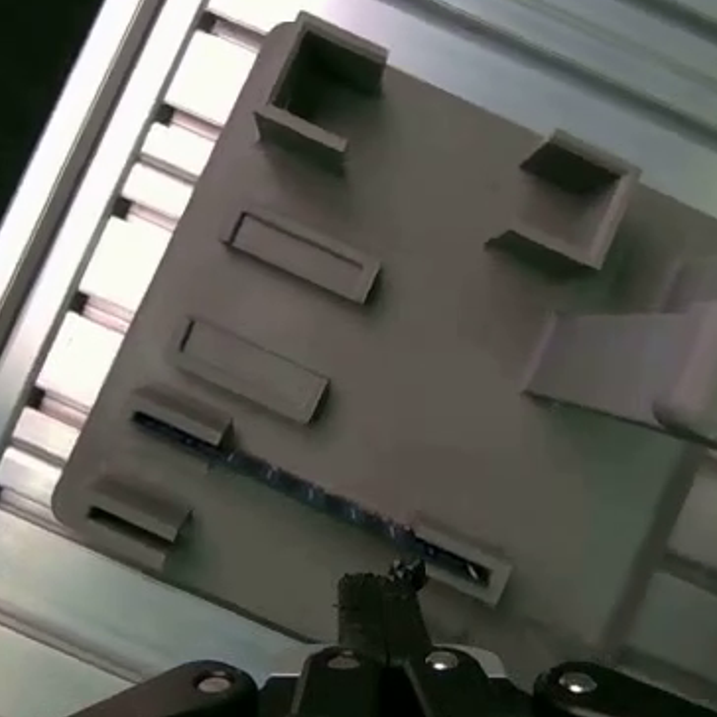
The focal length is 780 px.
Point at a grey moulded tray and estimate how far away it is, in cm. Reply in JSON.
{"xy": [430, 347], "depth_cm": 29.3}
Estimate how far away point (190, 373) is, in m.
0.289
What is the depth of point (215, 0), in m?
0.303
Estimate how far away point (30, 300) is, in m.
0.298
